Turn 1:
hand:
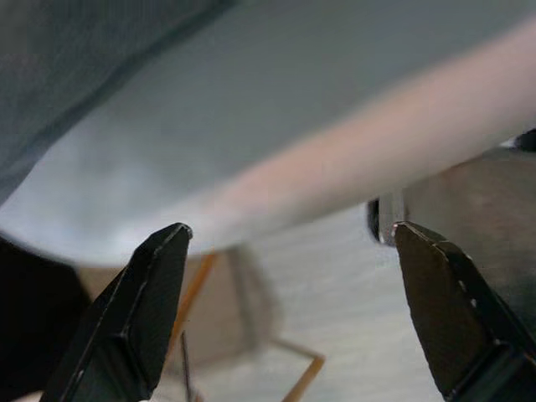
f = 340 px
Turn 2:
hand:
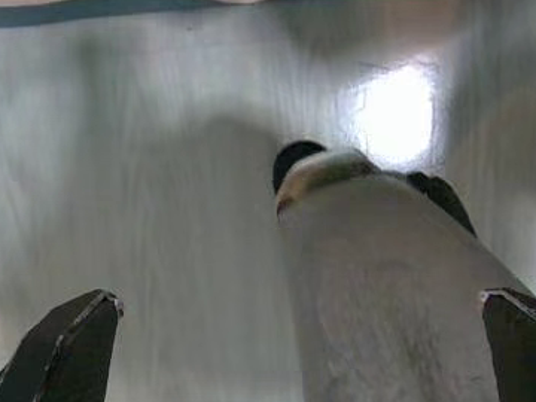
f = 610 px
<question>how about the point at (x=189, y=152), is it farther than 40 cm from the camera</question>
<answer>yes</answer>
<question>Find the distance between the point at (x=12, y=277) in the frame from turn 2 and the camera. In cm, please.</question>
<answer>66 cm</answer>
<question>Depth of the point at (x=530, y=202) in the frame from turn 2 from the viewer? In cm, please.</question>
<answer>60 cm</answer>
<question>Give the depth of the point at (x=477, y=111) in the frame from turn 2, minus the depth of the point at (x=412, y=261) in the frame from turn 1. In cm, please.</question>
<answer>49 cm</answer>
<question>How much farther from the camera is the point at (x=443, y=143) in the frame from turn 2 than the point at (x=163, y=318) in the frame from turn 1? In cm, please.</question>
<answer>51 cm</answer>
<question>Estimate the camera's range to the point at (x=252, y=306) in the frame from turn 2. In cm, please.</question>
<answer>64 cm</answer>
